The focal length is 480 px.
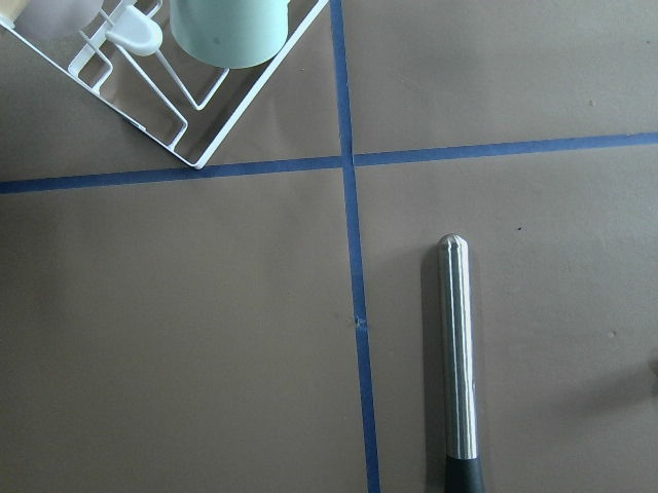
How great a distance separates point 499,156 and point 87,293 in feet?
1.15

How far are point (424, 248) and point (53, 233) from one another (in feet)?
0.98

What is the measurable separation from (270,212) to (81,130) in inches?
6.57

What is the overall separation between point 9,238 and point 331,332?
26.9cm

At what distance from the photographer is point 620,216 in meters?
0.39

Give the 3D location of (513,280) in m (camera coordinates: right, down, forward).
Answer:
(0.150, 0.026, 0.389)

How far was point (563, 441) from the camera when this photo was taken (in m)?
0.39

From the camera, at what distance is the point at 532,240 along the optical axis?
39.0cm

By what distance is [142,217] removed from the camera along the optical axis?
1.266ft

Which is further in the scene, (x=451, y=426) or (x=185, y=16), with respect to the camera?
(x=451, y=426)

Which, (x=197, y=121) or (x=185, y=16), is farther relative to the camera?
(x=197, y=121)

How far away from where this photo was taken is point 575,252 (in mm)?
391

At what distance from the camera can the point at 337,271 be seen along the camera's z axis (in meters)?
0.39

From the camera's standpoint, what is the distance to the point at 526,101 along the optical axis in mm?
394

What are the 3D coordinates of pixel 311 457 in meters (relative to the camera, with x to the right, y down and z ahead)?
(-0.015, 0.166, 0.382)

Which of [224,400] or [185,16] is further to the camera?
[224,400]

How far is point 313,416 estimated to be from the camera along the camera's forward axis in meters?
0.38

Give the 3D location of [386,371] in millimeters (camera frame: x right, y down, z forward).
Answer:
(45, 98, 385)

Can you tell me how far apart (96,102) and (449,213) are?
11.87 inches

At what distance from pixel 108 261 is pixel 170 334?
0.252 feet

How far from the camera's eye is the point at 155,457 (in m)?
0.38
